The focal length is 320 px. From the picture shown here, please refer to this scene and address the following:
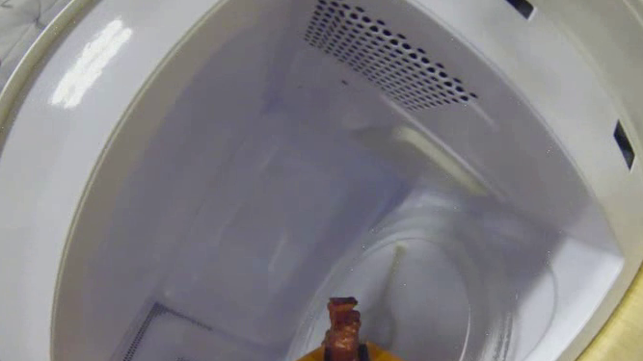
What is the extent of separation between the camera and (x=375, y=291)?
0.252 m

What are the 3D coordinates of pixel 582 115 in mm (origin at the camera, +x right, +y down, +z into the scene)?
(85, -30, 74)

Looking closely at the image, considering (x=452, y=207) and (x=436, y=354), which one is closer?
(x=436, y=354)

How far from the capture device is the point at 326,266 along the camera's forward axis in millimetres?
342

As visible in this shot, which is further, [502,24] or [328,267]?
[328,267]

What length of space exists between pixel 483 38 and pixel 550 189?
79 millimetres

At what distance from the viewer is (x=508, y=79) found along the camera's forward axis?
71mm

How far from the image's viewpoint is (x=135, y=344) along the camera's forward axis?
235 millimetres

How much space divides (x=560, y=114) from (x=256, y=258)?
0.318 metres

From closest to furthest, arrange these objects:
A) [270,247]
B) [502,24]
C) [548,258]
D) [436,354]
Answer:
[502,24], [548,258], [436,354], [270,247]

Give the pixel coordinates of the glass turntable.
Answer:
[445,296]

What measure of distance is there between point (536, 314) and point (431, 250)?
0.110 metres

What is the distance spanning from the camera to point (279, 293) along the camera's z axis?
0.332 m

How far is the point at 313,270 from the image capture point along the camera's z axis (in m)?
0.341

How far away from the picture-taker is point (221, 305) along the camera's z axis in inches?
12.29

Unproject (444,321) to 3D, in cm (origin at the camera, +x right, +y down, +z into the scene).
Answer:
(8.2, 10.3, 17.2)

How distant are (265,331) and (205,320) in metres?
0.073

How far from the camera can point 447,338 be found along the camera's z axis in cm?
16.0
